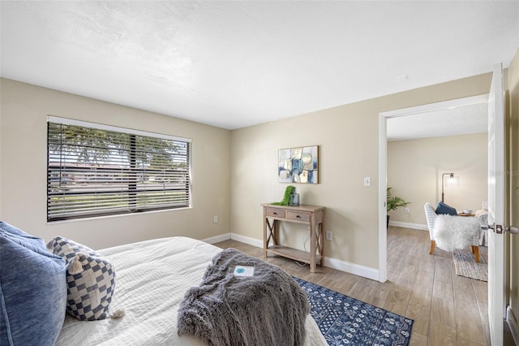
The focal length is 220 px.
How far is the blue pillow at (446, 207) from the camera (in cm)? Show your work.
Opposite edges: (435, 211), (457, 212)
True size ≈ 39.2 cm
Apparent size = √((457 - 435)² + (212 - 211)²) = 22 px
Distance = focal length × true size / apparent size = 220 × 39.2 / 22 = 392.0 cm
